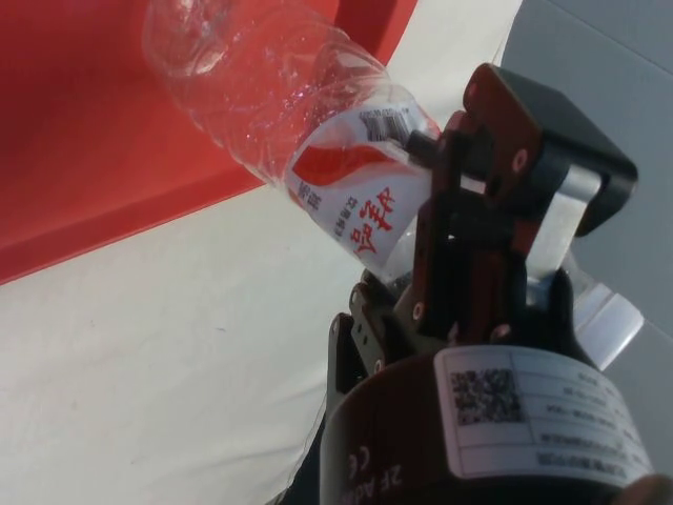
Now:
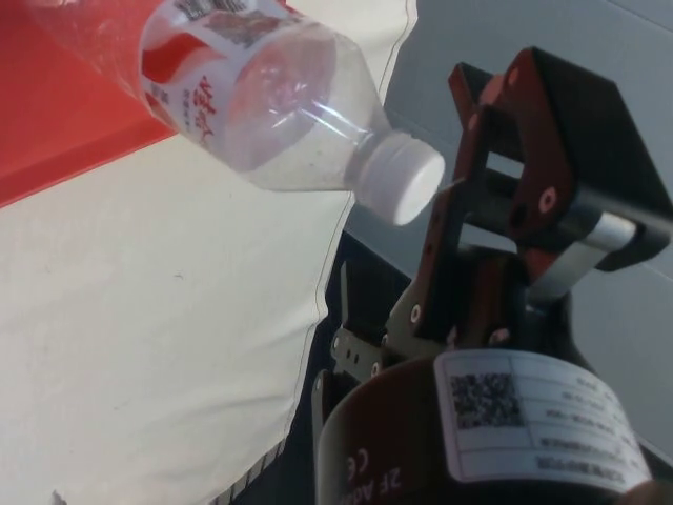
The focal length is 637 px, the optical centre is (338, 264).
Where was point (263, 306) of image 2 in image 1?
[295, 361]
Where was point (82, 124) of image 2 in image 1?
[170, 180]
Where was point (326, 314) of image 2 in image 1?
hidden
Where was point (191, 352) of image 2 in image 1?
[218, 407]
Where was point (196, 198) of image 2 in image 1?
[259, 255]
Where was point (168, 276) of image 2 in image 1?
[215, 331]
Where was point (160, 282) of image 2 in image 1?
[205, 338]
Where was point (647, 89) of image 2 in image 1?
out of view
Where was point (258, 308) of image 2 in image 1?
[289, 363]
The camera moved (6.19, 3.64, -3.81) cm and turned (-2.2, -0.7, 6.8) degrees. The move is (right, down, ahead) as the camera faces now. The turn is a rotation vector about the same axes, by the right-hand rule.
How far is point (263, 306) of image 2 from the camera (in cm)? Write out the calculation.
Same point in image 1: (295, 361)
Lens distortion: small
With the camera's turn undone = (295, 361) rotated by (2.2, 0.7, -6.8) degrees = (313, 340)
Disparity in x = 313 - 263 = 50 px
Pixels from centre = 313 - 338 = -25 px
Depth = (focal length × move right - pixels from centre × move ahead) / disparity = (637 × 6.19 - (-25) × (-3.81)) / 50 = (3943.03 - 95.25) / 50 = 3847.78 / 50 = 77.0 cm
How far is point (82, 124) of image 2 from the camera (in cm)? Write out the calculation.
Same point in image 1: (170, 180)
Lens distortion: small
With the camera's turn undone = (170, 180) rotated by (2.2, 0.7, -6.8) degrees = (167, 175)
Disparity in x = 167 - 82 = 85 px
Pixels from centre = 167 - 338 = -171 px
Depth = (focal length × move right - pixels from centre × move ahead) / disparity = (637 × 6.19 - (-171) × (-3.81)) / 85 = (3943.03 - 651.51) / 85 = 3291.52 / 85 = 38.7 cm
